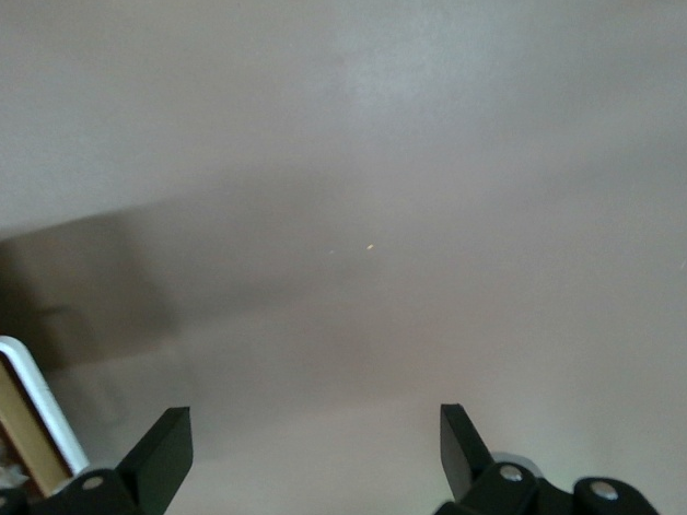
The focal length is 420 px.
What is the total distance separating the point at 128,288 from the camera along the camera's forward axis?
0.490m

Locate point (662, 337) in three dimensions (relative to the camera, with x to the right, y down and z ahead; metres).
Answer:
(0.416, 0.104, 0.545)

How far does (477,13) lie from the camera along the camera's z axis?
41.9 centimetres

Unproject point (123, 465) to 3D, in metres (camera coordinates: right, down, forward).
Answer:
(-0.060, 0.056, 0.114)

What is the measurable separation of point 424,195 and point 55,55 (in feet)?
1.311

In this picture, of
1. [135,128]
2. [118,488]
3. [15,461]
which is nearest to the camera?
[118,488]

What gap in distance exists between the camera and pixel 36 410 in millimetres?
391

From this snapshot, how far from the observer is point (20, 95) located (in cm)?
42.2

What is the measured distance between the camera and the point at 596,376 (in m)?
0.559

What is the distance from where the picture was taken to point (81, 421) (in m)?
0.542

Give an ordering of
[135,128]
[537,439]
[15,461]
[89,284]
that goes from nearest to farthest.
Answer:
1. [15,461]
2. [135,128]
3. [89,284]
4. [537,439]

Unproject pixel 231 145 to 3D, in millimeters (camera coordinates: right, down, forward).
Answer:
(-119, -118, 447)

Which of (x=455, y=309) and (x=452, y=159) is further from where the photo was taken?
(x=455, y=309)

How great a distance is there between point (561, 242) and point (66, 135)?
0.560 metres

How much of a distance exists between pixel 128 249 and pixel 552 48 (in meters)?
0.505

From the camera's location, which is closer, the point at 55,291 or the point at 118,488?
the point at 118,488

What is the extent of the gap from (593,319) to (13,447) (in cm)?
63.1

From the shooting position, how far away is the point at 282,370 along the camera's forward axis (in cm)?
53.3

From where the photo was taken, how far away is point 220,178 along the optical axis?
45.7cm

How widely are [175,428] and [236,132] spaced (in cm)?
36.5

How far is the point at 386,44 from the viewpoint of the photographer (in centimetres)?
42.4

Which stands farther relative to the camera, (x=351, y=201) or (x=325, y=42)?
(x=351, y=201)

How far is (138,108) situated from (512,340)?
1.668 ft
